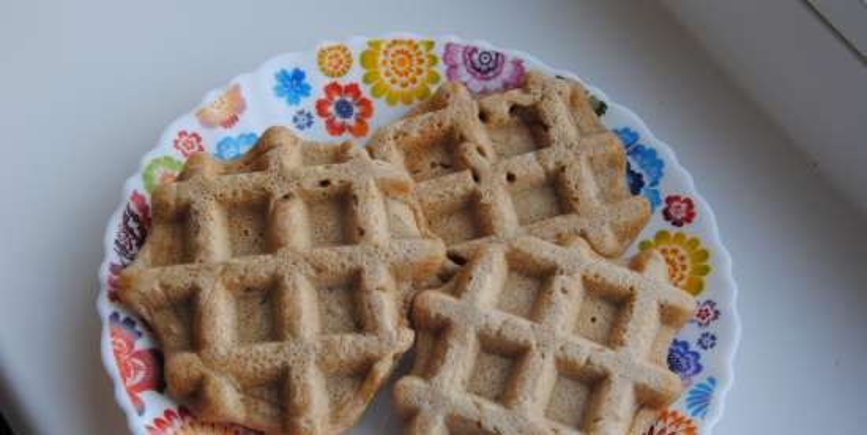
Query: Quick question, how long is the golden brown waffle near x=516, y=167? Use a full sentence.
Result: The overall length of the golden brown waffle near x=516, y=167 works out to 105 mm.
